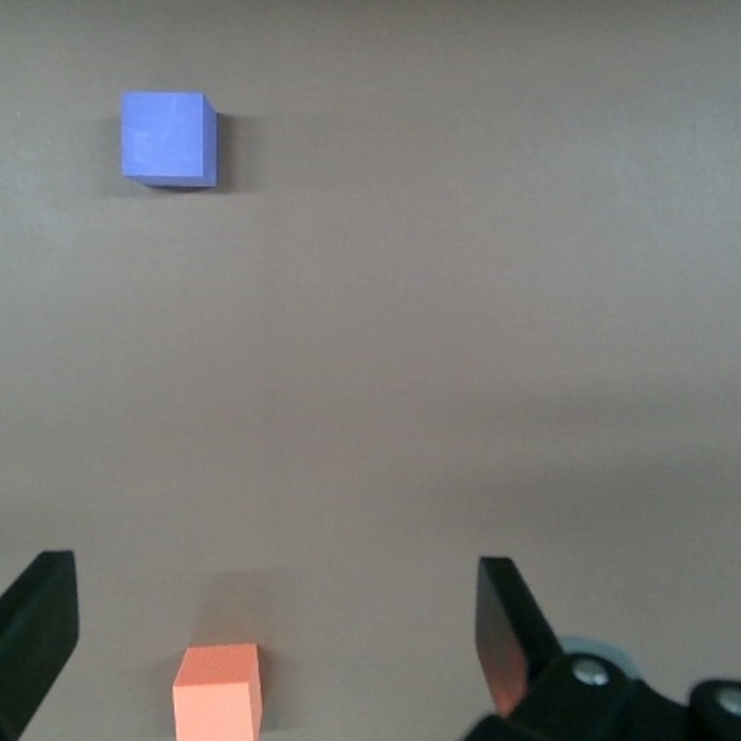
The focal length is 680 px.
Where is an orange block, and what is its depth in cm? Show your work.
Location: (215, 690)
Edges: (173, 693), (259, 693)
Apparent size = 259 − 173 = 86 px
Actual size ≈ 6.8 cm
Distance from the camera = focal length × actual size ÷ apparent size = 680 × 6.8 ÷ 86 = 53.8 cm
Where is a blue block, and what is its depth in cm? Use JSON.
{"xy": [169, 127], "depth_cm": 48.7}
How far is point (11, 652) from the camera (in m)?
0.118
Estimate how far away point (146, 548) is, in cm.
57.5
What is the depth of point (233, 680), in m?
0.534
